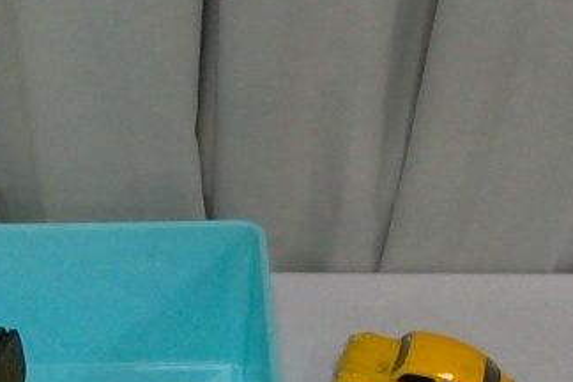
Ignoring left-right and up-down, how far ahead of the fingers along the gripper's axis is the bin at (260, 280)? In centimeters, please. Reply in plain English. Answer: Along where the gripper points, the separation between its tips and the bin at (260, 280) is 21.0 centimetres.
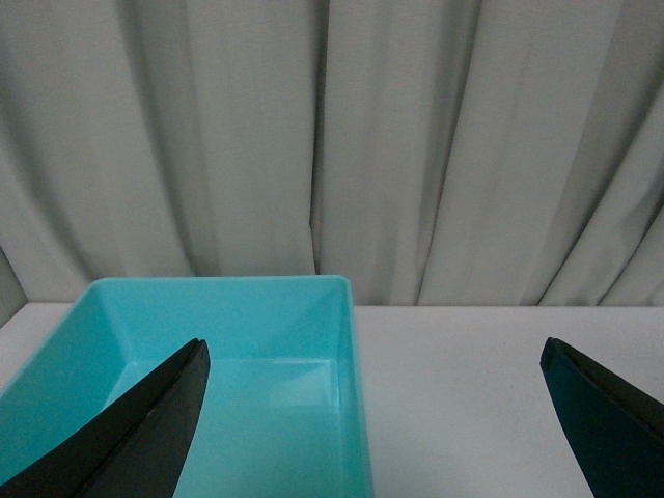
Ignoring left-right and up-down, how far ahead of the fingers along the gripper's axis is the teal bin at (348, 301)? In centimeters, please. Reply in plain English. Answer: Along where the gripper points, the separation between its tips and the teal bin at (348, 301) is 21.6 centimetres.
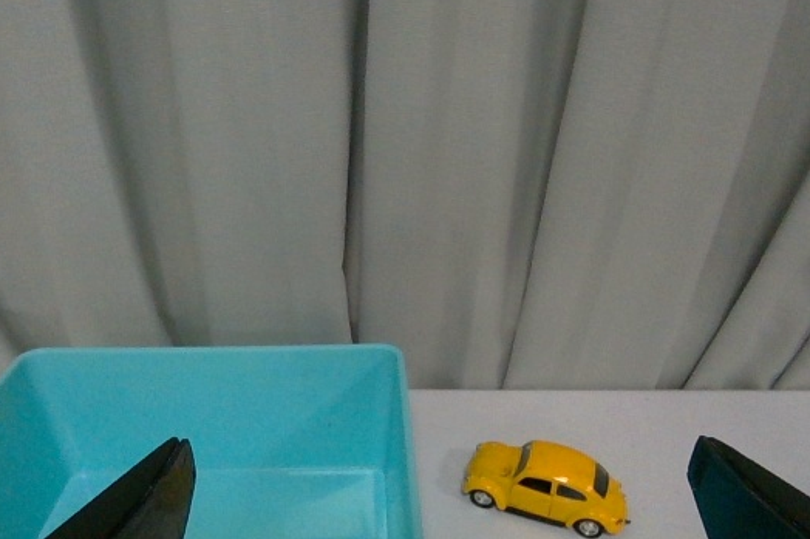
Ignoring left-right and up-down, how far ahead of the fingers along the gripper's axis is the teal box at (405, 444)? In centimeters, please. Reply in plain English. Answer: Along where the gripper points, the separation between its tips and the teal box at (405, 444) is 16.6 centimetres.
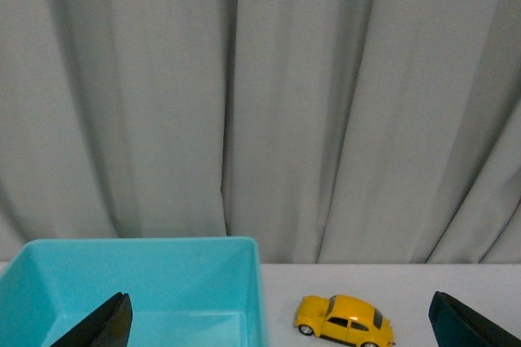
Ignoring left-right and up-down, how far ahead of the fingers along the gripper's axis is the teal bin at (259, 295)? In centimeters, please. Reply in plain English. Answer: Along where the gripper points, the separation between its tips and the teal bin at (259, 295) is 16.7 centimetres.
